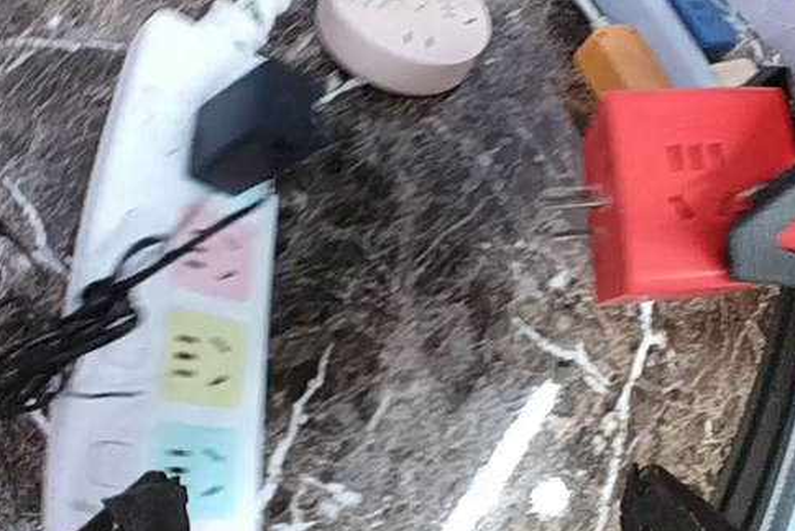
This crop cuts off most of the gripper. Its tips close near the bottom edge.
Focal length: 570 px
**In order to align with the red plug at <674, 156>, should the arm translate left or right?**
right

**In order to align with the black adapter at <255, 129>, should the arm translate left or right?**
left

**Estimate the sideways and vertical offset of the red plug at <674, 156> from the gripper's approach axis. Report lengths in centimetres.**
right: 7.4 cm; up: 4.2 cm

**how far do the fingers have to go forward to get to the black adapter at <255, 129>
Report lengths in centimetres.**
roughly 12.3 cm

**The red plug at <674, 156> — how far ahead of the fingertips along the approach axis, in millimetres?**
roughly 76 mm

